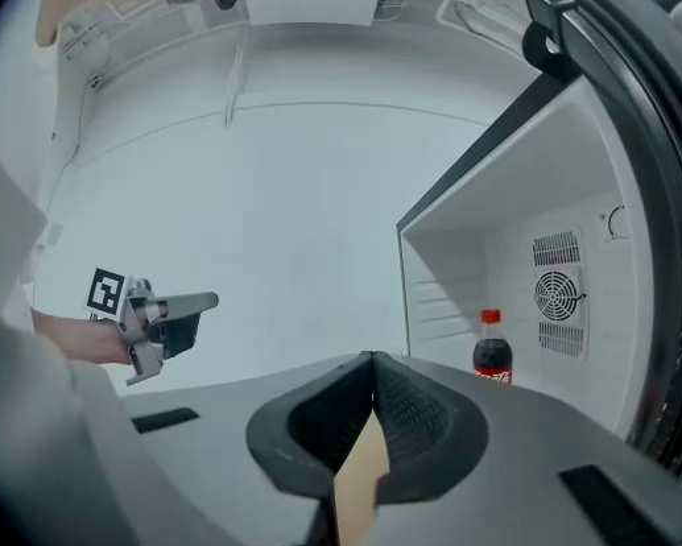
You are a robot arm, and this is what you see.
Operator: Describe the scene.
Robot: A gripper with black fingers points into a bright room with a large pale wall. On the right is an open compartment with a white interior and a fan, with a red-capped bottle of dark drink near it. On the left, an arm reaches in beside another gripper that carries a black-and-white marker.
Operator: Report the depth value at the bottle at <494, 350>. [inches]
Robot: About 9.0 inches
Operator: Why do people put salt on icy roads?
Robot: To melt the ice
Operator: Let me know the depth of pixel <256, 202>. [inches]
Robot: About 35.7 inches
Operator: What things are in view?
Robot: A bottle of dark soda, an open white-lined compartment with a fan, black gripper fingers, another gripper on the left with a square black-and-white marker, and part of a person's arm.
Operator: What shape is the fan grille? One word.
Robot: Round
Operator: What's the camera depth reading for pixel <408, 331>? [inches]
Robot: About 15.9 inches
